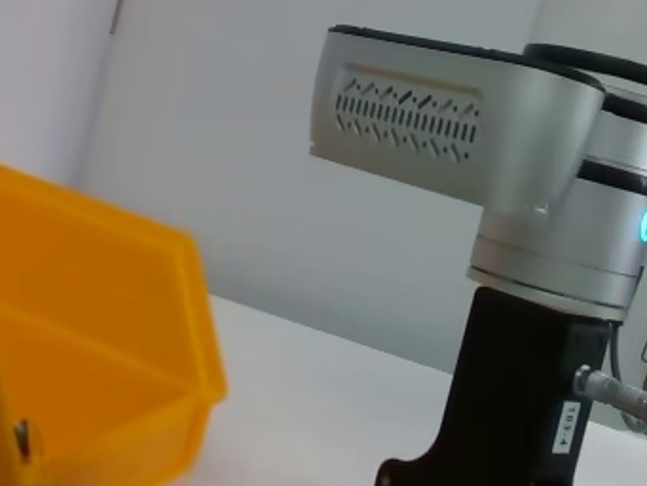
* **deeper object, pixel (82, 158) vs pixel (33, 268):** Pixel (82, 158).
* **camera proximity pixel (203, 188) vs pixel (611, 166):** Pixel (611, 166).
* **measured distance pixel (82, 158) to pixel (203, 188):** 9.7 centimetres.
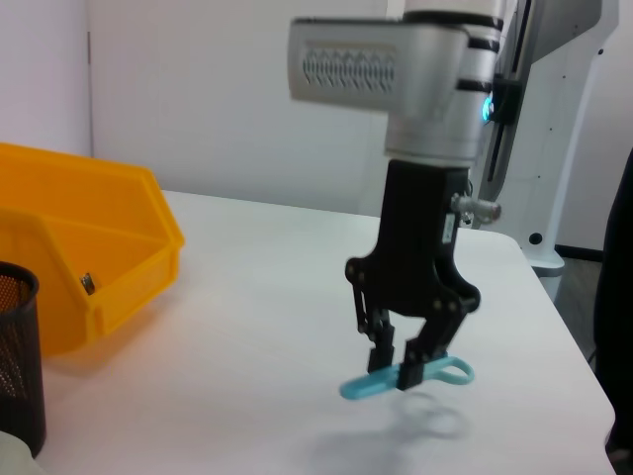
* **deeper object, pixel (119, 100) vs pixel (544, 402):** Pixel (119, 100).
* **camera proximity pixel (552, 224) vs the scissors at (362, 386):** The scissors at (362, 386).
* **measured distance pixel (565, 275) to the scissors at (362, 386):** 265.9 centimetres.
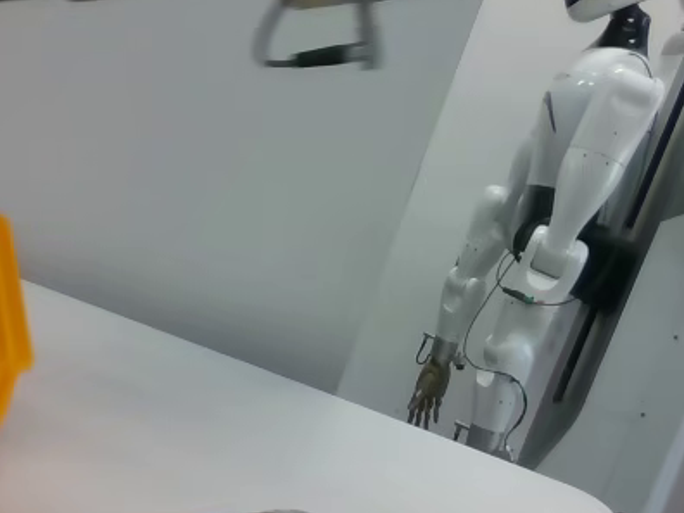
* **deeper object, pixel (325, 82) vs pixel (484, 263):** Pixel (484, 263).
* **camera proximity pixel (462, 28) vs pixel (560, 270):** Pixel (462, 28).
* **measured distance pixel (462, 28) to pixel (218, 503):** 42.5 centimetres.
